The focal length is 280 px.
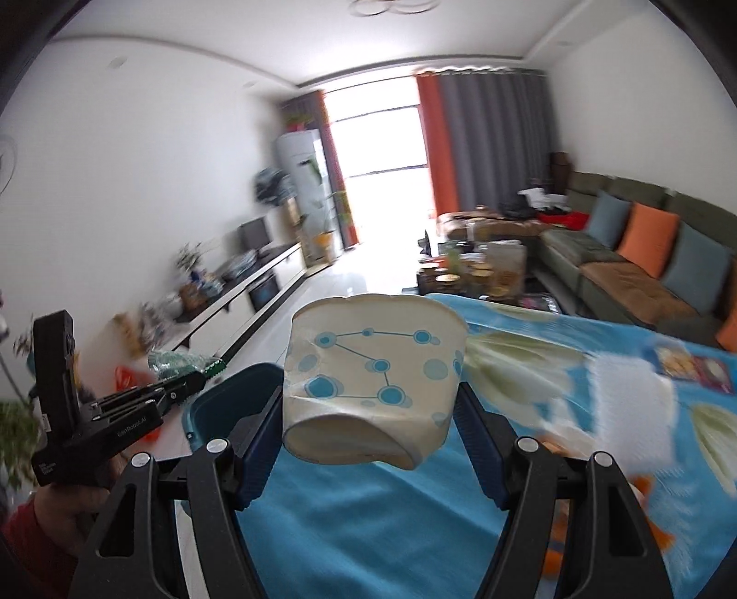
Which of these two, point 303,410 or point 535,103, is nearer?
point 303,410

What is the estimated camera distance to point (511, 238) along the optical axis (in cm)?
207.1

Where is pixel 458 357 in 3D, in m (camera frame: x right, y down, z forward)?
(0.036, 0.015, 0.112)

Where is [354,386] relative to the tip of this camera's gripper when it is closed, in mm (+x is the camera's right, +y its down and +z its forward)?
(-7, -13, -30)

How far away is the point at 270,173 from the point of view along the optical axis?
282.8cm

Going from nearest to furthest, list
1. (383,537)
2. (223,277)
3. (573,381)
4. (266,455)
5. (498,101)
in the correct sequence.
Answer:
(266,455) → (383,537) → (573,381) → (223,277) → (498,101)

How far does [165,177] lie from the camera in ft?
5.221

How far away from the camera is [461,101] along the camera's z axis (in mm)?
2671

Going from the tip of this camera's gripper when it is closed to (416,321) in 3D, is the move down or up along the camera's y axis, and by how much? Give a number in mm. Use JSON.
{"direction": "up", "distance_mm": 36}

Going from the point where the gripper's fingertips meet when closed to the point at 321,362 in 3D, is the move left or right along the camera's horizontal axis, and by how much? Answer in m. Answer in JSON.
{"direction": "left", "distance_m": 0.020}

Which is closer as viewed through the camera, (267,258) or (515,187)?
(267,258)

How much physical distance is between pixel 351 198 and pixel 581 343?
384.2cm

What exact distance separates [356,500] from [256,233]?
9.728ft

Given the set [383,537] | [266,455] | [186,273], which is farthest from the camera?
[186,273]

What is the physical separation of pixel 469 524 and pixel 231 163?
3.202 meters

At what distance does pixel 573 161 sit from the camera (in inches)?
92.67

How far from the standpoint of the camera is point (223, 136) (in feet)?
7.079

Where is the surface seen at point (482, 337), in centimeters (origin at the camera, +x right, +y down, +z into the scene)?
(14.5, 2.3, 34.5)

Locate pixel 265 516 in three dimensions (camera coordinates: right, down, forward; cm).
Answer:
(-8.7, 16.1, 17.9)

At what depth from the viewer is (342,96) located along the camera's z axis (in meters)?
3.008

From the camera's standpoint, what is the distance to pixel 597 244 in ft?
4.922

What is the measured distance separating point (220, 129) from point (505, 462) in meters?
3.251

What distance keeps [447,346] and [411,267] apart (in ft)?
9.409

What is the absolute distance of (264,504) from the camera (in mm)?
189

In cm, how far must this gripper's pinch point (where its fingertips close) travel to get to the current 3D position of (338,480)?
13.0

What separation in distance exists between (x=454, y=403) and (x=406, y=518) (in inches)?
5.25

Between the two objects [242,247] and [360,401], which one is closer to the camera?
[360,401]
